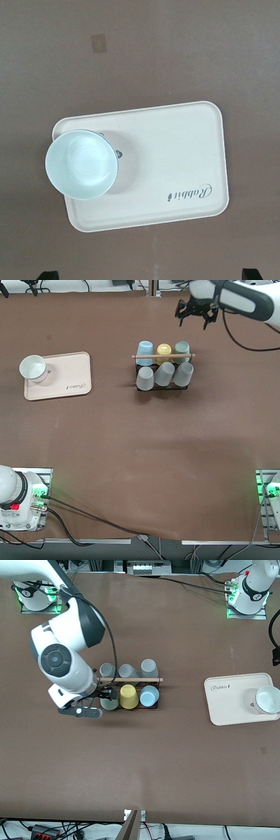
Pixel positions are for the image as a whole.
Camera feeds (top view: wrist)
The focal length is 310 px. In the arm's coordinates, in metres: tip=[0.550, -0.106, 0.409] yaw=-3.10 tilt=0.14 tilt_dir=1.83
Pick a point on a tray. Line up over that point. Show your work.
Tray: at (177, 156)
Going straight down, the gripper lands at: (158, 142)
Error right in the image ≈ 0.034 m
Error up in the image ≈ -0.026 m
Image right, in the arm's axes = (cos(yaw), sin(yaw)) = (cos(-3.10), sin(-3.10)) = (-0.999, -0.042)
Image up, in the arm's axes = (-sin(yaw), cos(yaw)) = (0.042, -0.999)
Move = error right × image right + error up × image up = 0.034 × (-0.999, -0.042) + (-0.026) × (0.042, -0.999) = (-0.035, 0.025) m
New position = tip + move = (0.550, -0.106) + (-0.035, 0.025) = (0.515, -0.081) m
Length of the move = √((-0.035)² + 0.025²) = 0.043 m
Already lined up (within 0.02 m)? 0.043 ≥ 0.02, so no
